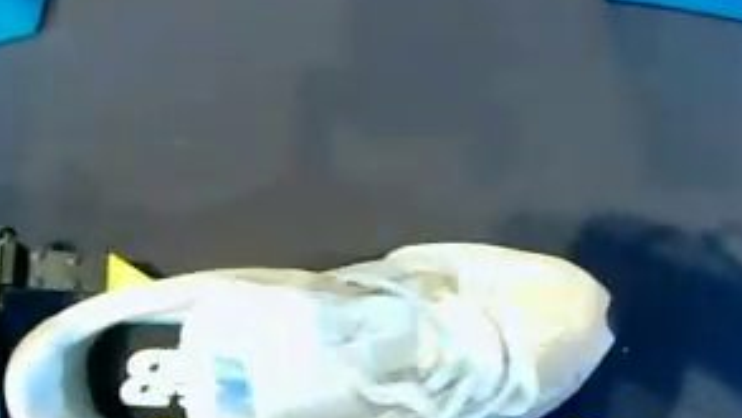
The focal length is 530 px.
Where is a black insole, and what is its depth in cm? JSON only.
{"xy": [130, 391], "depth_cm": 23.9}
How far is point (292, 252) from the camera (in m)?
0.297
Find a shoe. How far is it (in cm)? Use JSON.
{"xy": [429, 350], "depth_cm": 20.8}
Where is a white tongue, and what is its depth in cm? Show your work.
Location: (272, 358)
Edges: (182, 378), (417, 345)
Size in the image = √((417 - 182)² + (378 - 345)²) = 237 px
Physical size ≈ 9.3 cm
Distance from the camera = focal length × physical size / size in the image = 530 × 9.3 / 237 = 20.8 cm
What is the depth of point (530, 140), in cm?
31.4
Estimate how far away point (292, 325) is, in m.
0.196
